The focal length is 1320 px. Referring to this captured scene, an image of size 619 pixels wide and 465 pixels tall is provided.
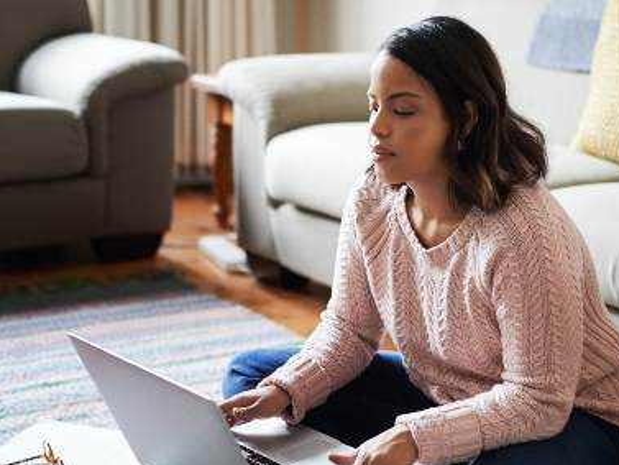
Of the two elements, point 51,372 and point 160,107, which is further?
point 160,107

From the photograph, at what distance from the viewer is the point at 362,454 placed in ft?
4.97

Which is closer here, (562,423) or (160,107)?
(562,423)

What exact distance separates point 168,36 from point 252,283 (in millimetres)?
1390

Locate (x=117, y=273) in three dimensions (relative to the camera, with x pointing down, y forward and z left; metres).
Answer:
(0.11, 3.63, 0.53)

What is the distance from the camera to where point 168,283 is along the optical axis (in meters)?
3.53

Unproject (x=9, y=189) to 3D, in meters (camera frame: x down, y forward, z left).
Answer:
(-0.11, 3.48, 0.79)

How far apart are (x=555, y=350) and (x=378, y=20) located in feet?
10.2

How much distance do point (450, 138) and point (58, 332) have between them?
1621mm

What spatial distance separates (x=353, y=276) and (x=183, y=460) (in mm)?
422

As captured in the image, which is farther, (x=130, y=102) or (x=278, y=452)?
(x=130, y=102)

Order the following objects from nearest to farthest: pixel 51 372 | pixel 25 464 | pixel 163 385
pixel 163 385 < pixel 25 464 < pixel 51 372

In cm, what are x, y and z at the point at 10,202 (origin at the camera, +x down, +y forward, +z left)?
(-8, 349, 78)

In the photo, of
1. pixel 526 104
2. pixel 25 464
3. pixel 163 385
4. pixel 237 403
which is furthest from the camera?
pixel 526 104

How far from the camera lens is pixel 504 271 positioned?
1.63 m

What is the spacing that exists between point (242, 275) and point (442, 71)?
2089mm

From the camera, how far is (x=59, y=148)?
3.48 metres

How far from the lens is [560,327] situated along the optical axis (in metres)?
1.60

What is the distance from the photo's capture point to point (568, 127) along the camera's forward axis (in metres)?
3.14

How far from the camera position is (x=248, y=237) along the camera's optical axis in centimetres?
358

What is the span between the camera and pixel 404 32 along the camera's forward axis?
165 cm

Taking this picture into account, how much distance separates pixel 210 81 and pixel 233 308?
90 centimetres

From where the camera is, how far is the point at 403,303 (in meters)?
1.80
